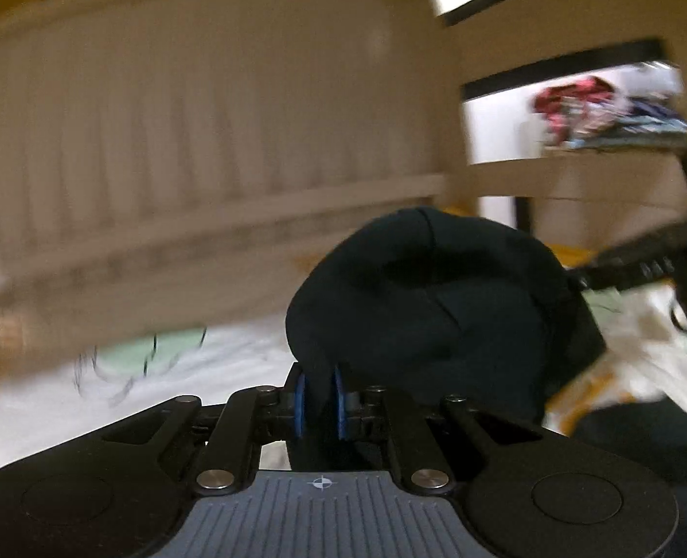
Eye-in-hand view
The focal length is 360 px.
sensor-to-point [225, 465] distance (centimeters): 6.2
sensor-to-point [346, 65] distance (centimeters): 99.9
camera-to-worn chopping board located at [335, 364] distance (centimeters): No worn chopping board in view
